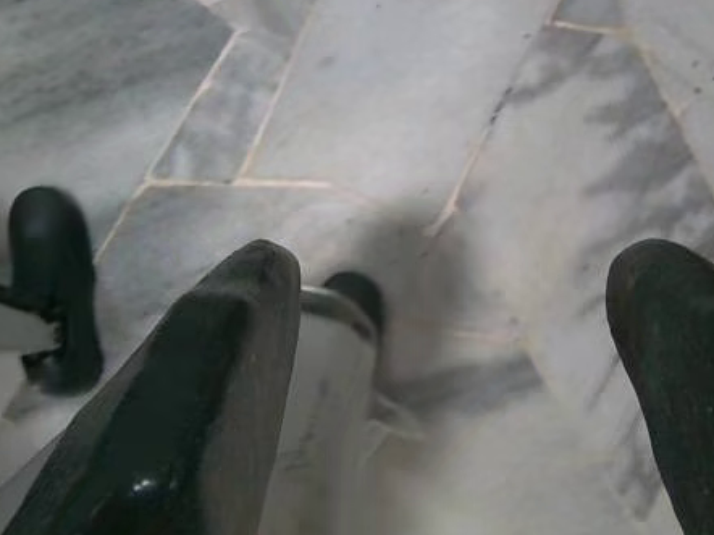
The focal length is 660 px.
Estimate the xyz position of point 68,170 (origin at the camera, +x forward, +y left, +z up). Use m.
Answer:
(0.633, 0.269, 0.092)

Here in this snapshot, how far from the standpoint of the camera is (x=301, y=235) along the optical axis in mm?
627

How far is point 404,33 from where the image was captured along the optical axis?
614mm

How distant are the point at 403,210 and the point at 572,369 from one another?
0.726 ft

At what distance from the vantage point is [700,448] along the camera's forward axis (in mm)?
72

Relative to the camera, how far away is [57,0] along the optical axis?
2.053 feet

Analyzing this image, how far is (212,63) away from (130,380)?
0.601 meters

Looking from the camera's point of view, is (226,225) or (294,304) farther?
(226,225)

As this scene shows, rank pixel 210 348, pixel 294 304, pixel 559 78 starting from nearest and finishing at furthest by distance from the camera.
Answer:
pixel 210 348
pixel 294 304
pixel 559 78

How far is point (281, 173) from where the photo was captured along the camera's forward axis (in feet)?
2.047

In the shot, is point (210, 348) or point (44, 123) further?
point (44, 123)

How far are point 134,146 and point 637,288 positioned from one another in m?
0.604

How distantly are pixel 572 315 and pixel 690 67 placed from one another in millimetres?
268

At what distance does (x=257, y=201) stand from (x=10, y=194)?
23.0 centimetres

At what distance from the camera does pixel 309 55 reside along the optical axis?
61.7cm

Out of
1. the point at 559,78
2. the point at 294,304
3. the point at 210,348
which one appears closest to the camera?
the point at 210,348

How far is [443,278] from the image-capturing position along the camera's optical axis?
0.624 meters

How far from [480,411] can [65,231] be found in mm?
419

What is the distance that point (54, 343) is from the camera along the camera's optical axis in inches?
23.89

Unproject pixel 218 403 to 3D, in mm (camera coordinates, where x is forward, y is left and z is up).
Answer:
(64, 13, -13)

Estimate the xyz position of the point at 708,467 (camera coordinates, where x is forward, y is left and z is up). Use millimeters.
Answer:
(71, -38, -22)

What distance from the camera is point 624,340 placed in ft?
0.312

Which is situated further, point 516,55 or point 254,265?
point 516,55
